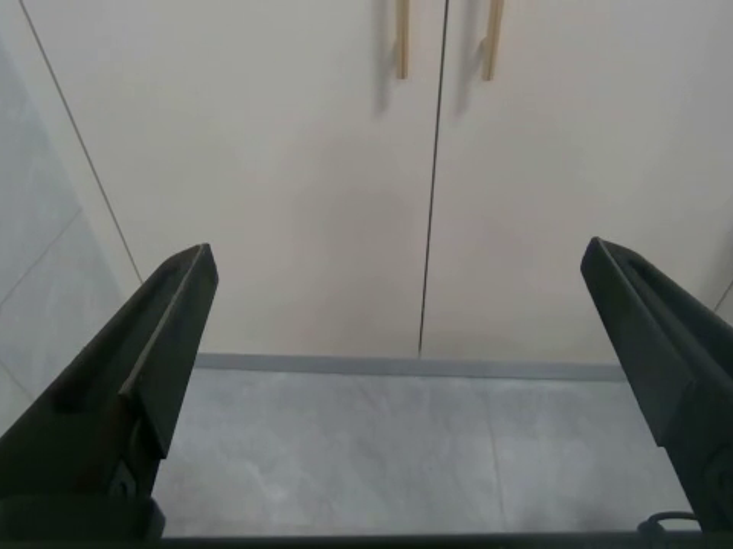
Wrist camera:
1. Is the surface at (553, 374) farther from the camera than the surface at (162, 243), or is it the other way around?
The surface at (553, 374)
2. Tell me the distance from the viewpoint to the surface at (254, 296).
About 694 millimeters
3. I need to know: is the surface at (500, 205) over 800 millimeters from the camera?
No
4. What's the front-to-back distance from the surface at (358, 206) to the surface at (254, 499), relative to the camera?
About 131 millimeters
